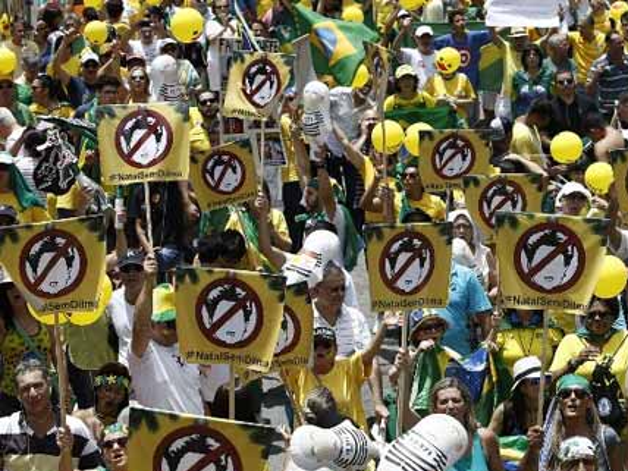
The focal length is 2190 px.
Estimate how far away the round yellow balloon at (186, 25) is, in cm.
1643.8
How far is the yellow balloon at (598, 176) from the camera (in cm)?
1362.5
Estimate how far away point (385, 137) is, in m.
14.938
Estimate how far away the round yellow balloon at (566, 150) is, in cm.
1487.5
